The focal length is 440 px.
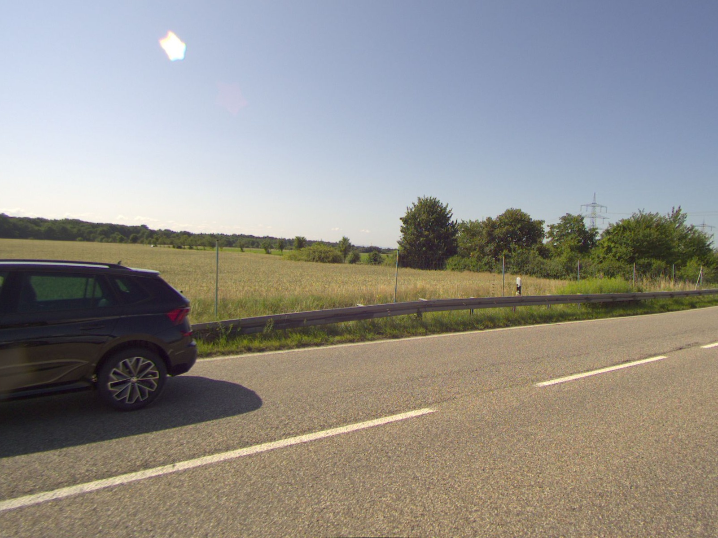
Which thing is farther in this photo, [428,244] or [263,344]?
[428,244]

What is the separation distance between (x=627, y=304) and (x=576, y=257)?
90.8 ft

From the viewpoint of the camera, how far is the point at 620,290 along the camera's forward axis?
1758 centimetres

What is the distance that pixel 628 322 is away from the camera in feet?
42.7

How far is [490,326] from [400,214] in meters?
49.3

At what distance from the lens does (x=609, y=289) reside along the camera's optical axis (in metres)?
17.0

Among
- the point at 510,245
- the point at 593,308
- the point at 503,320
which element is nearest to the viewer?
the point at 503,320

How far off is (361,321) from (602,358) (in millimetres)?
5048

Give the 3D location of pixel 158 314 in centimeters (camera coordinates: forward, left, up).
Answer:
(520, 231, -50)

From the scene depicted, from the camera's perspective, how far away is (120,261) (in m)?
37.0

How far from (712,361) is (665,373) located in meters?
1.70

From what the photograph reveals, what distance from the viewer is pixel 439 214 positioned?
5931 cm

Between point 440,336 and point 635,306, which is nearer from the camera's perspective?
point 440,336

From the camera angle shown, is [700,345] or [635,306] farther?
[635,306]

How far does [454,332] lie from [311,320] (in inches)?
140

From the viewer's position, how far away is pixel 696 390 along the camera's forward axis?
5728 millimetres

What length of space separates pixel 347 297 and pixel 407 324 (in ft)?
22.0

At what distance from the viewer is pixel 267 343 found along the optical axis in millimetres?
5676

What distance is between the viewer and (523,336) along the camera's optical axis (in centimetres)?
1018

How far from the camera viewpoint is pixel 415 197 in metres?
60.2

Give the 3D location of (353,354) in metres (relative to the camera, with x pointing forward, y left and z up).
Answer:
(8.11, 0.09, -1.51)

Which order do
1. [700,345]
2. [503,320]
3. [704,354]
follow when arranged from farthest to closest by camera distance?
[503,320] → [700,345] → [704,354]

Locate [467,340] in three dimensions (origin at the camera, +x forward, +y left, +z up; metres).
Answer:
(9.55, -2.37, -1.51)
